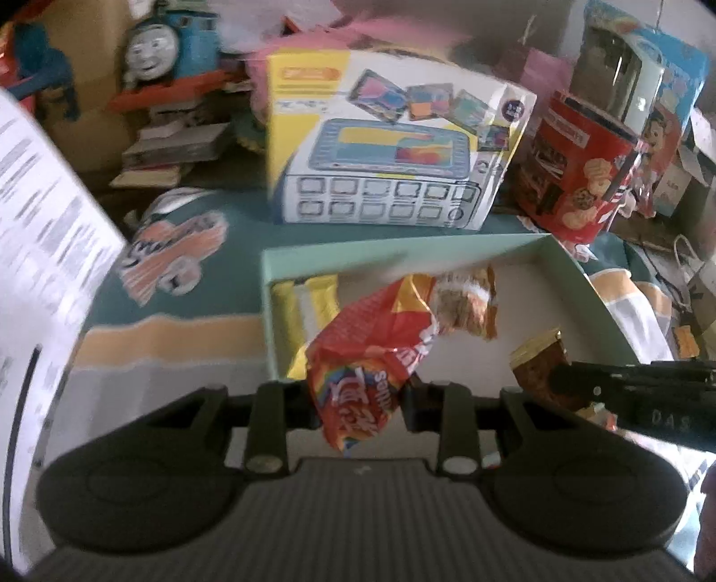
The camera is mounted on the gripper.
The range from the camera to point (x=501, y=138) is 36.6 cm.
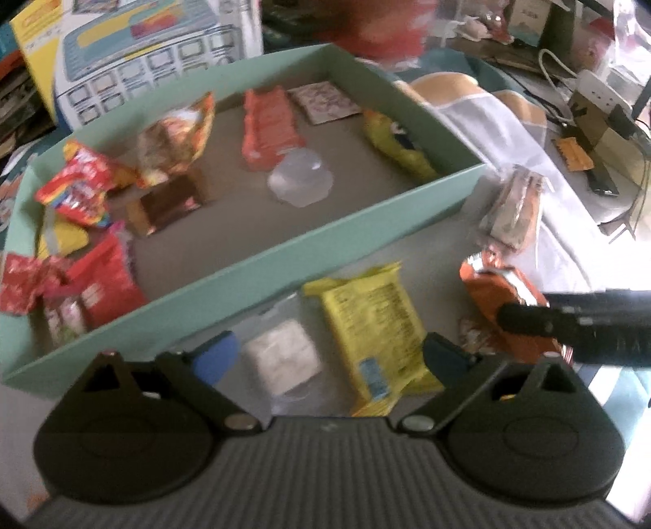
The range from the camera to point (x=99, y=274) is 16.6 cm.
